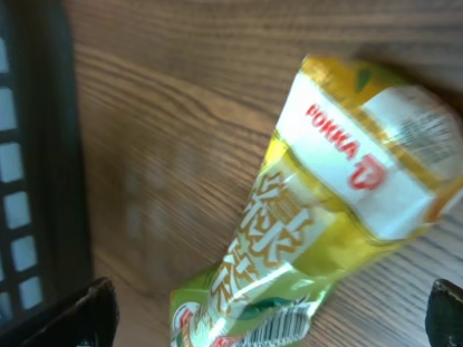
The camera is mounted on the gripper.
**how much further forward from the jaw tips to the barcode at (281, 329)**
Still 0.037 m.

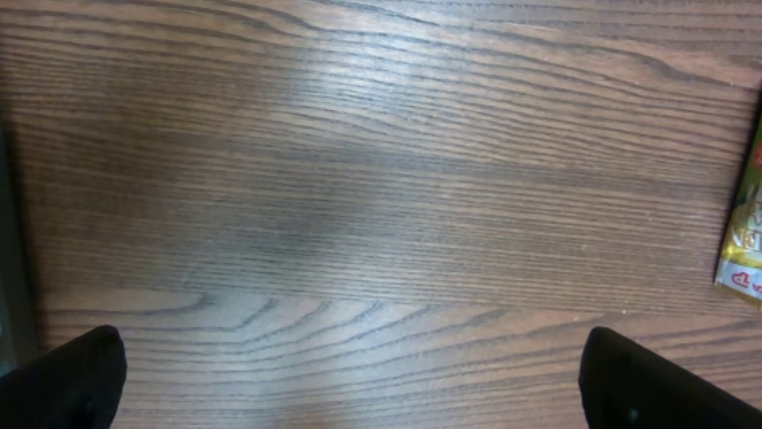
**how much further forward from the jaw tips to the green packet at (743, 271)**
Still 0.151 m.

